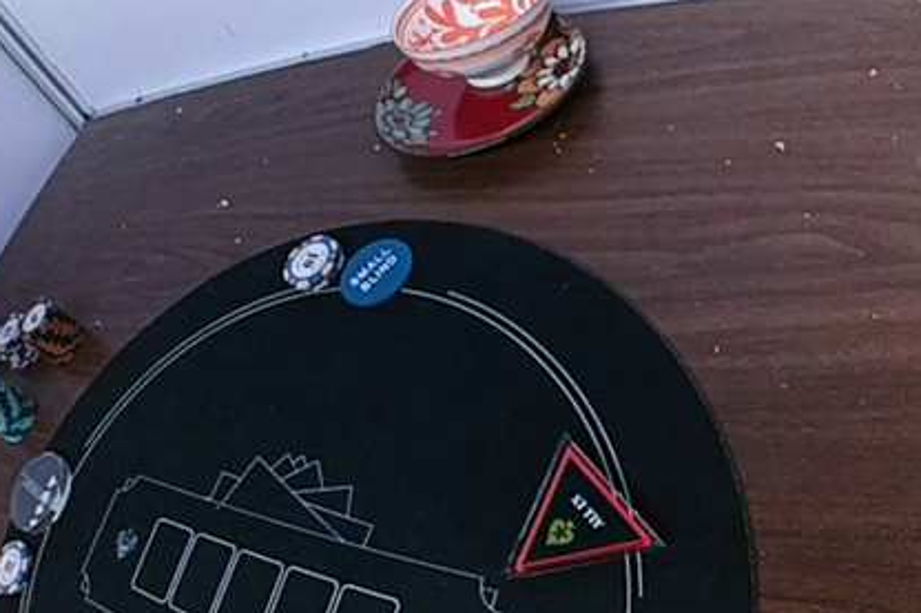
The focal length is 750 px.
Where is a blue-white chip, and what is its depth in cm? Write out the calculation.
Position in the image: (315, 262)
Edges: (300, 289), (326, 237)
Apparent size = sqrt((326 - 300)^2 + (289 - 237)^2) = 58 px
Real size: about 3.8 cm
Distance from the camera = focal length * real size / apparent size = 750 * 3.8 / 58 = 49.1 cm
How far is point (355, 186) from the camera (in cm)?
51.0
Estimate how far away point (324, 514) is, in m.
0.362
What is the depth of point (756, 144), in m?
0.406
